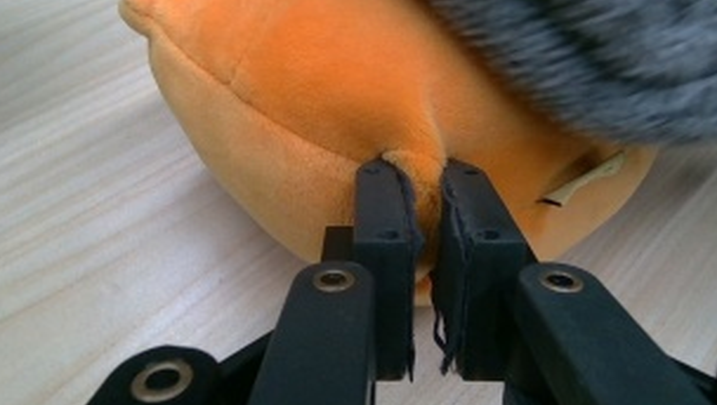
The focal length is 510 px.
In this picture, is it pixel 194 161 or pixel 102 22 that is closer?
pixel 194 161

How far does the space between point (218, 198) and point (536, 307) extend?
131mm

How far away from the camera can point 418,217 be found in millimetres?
93

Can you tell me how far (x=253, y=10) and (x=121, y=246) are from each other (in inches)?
3.89

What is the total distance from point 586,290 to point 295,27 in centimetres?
6.8

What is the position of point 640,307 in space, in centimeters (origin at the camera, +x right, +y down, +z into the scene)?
(9.2, 3.4, 16.5)

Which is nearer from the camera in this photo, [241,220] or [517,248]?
[517,248]

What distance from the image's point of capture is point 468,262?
7.6cm

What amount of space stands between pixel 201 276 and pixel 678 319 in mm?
153

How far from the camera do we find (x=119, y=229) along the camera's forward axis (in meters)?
0.167

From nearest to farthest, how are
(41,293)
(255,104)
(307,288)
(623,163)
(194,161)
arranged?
(307,288), (255,104), (623,163), (41,293), (194,161)

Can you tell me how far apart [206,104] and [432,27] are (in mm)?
54

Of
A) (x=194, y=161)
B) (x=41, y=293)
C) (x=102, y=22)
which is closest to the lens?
(x=41, y=293)

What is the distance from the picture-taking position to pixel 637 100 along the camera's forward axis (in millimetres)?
109

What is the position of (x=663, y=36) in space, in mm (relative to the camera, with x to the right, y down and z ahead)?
(64, -35, 103)

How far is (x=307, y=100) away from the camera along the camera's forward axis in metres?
0.098

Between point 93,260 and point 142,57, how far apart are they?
0.305 feet

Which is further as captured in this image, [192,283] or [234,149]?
[192,283]

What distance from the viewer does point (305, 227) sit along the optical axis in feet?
0.373

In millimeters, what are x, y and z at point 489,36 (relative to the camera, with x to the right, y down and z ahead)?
(30, -38, 114)

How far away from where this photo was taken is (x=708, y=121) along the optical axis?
0.107 m

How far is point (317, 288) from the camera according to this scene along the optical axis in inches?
2.77

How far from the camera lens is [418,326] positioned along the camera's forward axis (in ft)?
0.513
